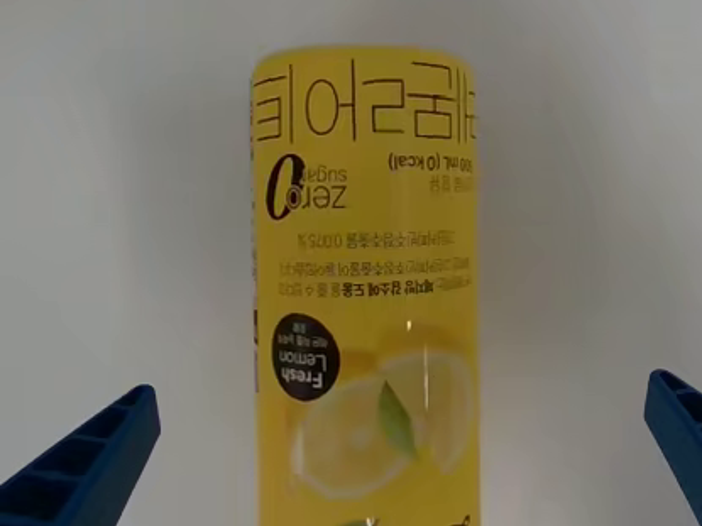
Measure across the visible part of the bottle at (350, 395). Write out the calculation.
Real span: about 5.9 cm
Edges: (257, 397), (479, 394)
Span in the image = sqrt((479 - 257)^2 + (397 - 394)^2) = 222 px
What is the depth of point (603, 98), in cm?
21.5
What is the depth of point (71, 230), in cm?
23.6
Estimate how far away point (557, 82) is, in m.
0.216
